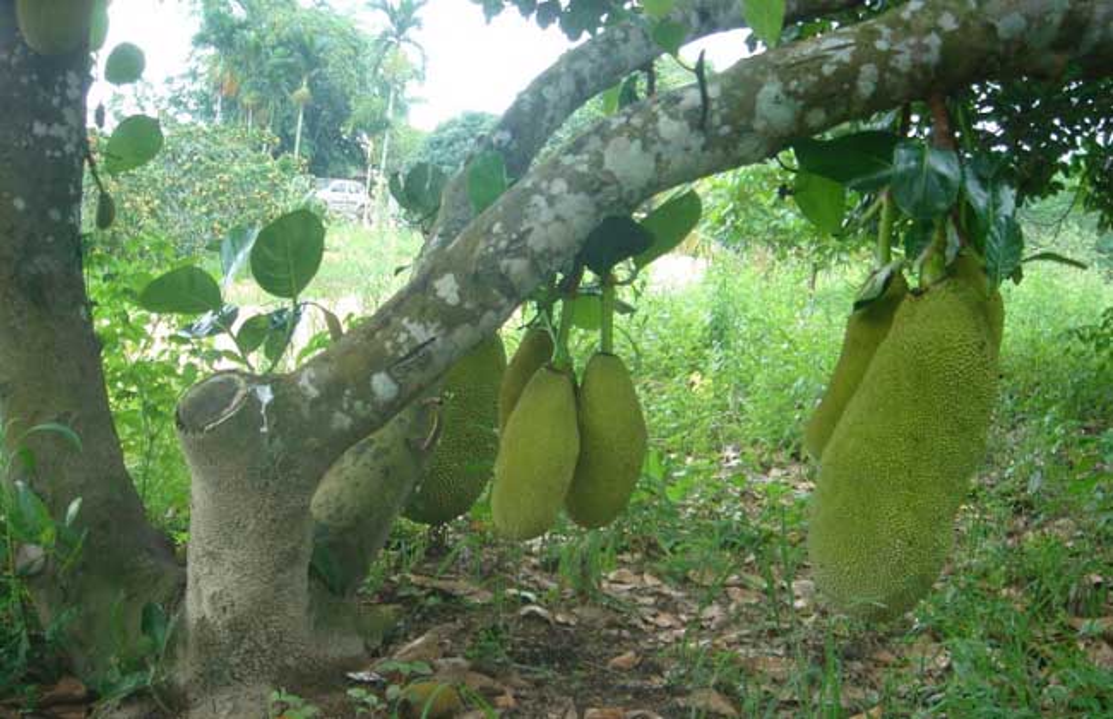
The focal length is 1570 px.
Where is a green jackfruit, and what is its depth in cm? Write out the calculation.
Location: (904, 454)
Edge pixels: (853, 612), (963, 283)
Size in the image = sqrt((963 - 853)**2 + (612 - 283)**2) = 347 px
Real size ~ 48.5 cm
Distance = focal length * real size / size in the image = 1570 * 48.5 / 347 = 219.4 cm
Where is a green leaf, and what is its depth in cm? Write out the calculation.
Location: (850, 158)
Edge pixels: (797, 156), (891, 160)
Size in the image = sqrt((891 - 797)**2 + (160 - 156)**2) = 94 px
Real size ~ 13.4 cm
Distance = focal length * real size / size in the image = 1570 * 13.4 / 94 = 223.8 cm
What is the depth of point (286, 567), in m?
2.294
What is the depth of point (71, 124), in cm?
236.7
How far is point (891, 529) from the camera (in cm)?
218.3
